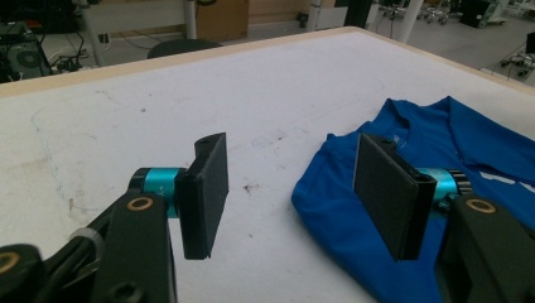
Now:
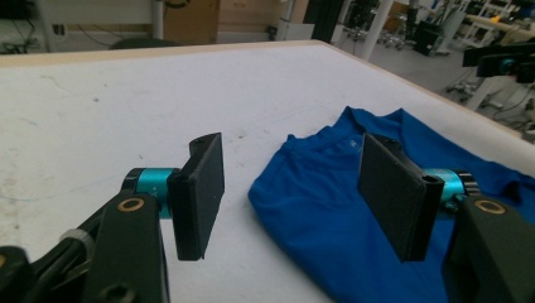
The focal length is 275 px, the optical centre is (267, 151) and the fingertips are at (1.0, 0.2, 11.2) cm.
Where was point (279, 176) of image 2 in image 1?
[321, 178]
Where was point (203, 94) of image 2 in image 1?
[241, 96]
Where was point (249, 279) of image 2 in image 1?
[297, 283]
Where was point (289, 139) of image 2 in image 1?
[329, 138]
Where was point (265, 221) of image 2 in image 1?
[310, 225]
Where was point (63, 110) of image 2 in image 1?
[116, 122]
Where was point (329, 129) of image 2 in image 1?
[370, 124]
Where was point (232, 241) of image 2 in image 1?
[278, 245]
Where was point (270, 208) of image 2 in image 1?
[314, 212]
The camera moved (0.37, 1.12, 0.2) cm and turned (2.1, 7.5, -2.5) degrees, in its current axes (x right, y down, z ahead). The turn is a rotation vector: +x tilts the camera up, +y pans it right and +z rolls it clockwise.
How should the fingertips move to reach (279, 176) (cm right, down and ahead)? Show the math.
Match in image 1: (321, 178)
Lens distortion: small
With the camera's turn undone = (321, 178) rotated by (-2.1, -7.5, 2.5) degrees = (283, 189)
Parallax in y = 189 - 176 = 13 px
Pixels from centre = 189 - 151 = 38 px
Depth = (focal length * move down - pixels from centre * move ahead) / parallax = (275 * 1.12 - 38 * 0.2) / 13 = (308 - 7.6) / 13 = 300.4 / 13 = 23.1 cm
Right of the camera = (x - centre x) * depth / focal length = (279 - 267) * 23.1 / 275 = 1.0 cm
Down from the camera = (y - centre y) * depth / focal length = (176 - 151) * 23.1 / 275 = 2.1 cm
From the fingertips = (right, down, depth) - fingertips = (1.0, 2.1, 23.1) - (1.0, 0.2, 11.2) = (0.0, 1.9, 11.9) cm
Between the fingers? no
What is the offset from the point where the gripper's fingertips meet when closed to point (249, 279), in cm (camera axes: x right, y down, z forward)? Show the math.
Match in image 1: (297, 283)
Lens distortion: small
With the camera's turn undone = (297, 283) rotated by (-2.1, -7.5, 2.5) degrees = (255, 295)
Parallax in y = 295 - 279 = 16 px
Pixels from centre = 295 - 151 = 144 px
Depth = (focal length * move down - pixels from centre * move ahead) / parallax = (275 * 1.12 - 144 * 0.2) / 16 = (308 - 28.8) / 16 = 279.2 / 16 = 17.4 cm
Right of the camera = (x - centre x) * depth / focal length = (249 - 267) * 17.4 / 275 = -1.1 cm
Down from the camera = (y - centre y) * depth / focal length = (279 - 151) * 17.4 / 275 = 8.1 cm
From the fingertips = (right, down, depth) - fingertips = (-1.1, 8.1, 17.4) - (1.0, 0.2, 11.2) = (-2.1, 7.9, 6.2) cm
Between the fingers? no
